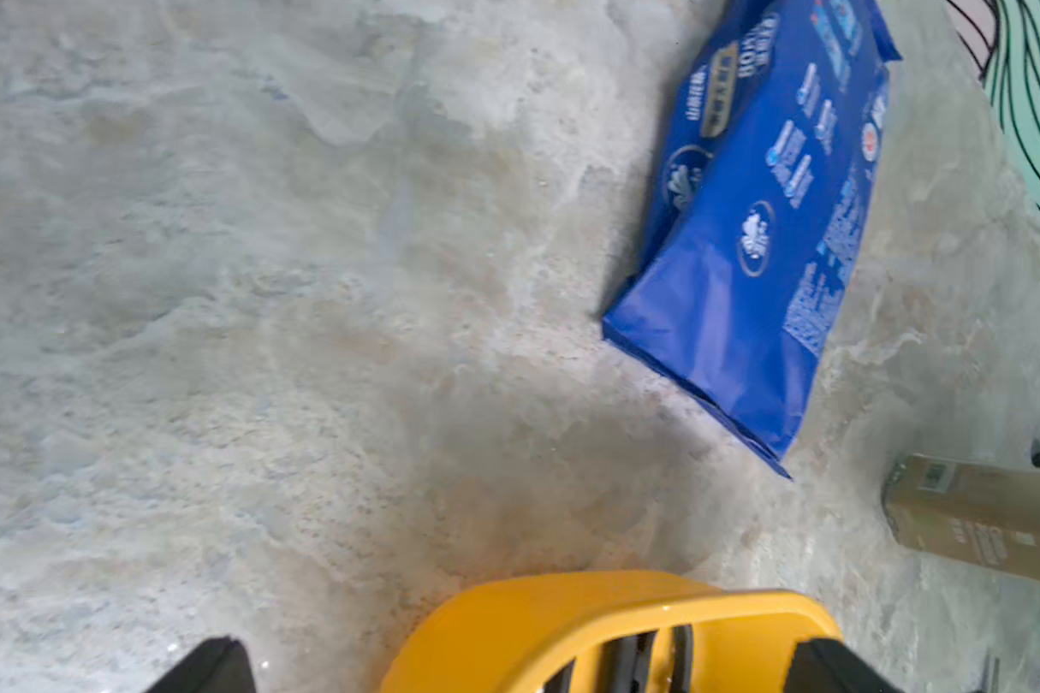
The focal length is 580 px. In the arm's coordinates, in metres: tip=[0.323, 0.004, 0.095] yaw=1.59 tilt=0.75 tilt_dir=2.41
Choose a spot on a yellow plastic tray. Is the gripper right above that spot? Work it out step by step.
Yellow plastic tray: at (492, 644)
Where the gripper would land: (355, 541)
Gap right in the picture ≈ 0.019 m
Gap up in the picture ≈ -0.016 m
Picture right, in the arm's axes = (cos(yaw), sin(yaw)) = (cos(1.59), sin(1.59)) = (-0.019, 1.000)
Picture up, in the arm's axes = (-sin(yaw), cos(yaw)) = (-1.000, -0.019)
Move = gap right × picture right + gap up × picture up = 0.019 × (-0.019, 1.000) + (-0.016) × (-1.000, -0.019) = (0.016, 0.019) m
Target = tip + move = (0.323, 0.004) + (0.016, 0.019) = (0.339, 0.023) m
Distance to move = √(0.016² + 0.019²) = 0.025 m
Lined up (within 0.02 m)? 0.025 ≥ 0.02, so no
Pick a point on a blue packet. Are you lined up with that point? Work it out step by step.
Blue packet: at (727, 309)
Where the gripper would land: (355, 541)
Gap right in the picture ≈ 0.135 m
Gap up in the picture ≈ 0.068 m
Picture right, in the arm's axes = (cos(yaw), sin(yaw)) = (cos(1.59), sin(1.59)) = (-0.019, 1.000)
Picture up, in the arm's axes = (-sin(yaw), cos(yaw)) = (-1.000, -0.019)
Move = gap right × picture right + gap up × picture up = 0.135 × (-0.019, 1.000) + 0.068 × (-1.000, -0.019) = (-0.071, 0.134) m
Target = tip + move = (0.323, 0.004) + (-0.071, 0.134) = (0.252, 0.138) m
Distance to move = √((-0.071)² + 0.134²) = 0.152 m
Lined up (within 0.02 m)? 0.152 ≥ 0.02, so no
